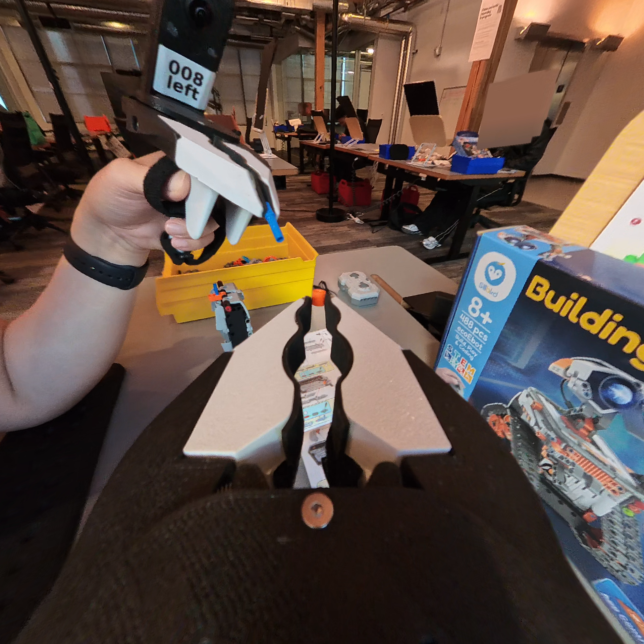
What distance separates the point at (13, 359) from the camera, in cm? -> 25.7 centimetres
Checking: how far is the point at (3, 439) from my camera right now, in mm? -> 298 millimetres
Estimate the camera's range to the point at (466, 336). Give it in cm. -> 30.1 centimetres
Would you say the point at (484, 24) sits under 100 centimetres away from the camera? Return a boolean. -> false
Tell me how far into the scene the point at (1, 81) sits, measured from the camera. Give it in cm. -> 458.0 centimetres
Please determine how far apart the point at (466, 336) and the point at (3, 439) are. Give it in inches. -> 20.7 inches
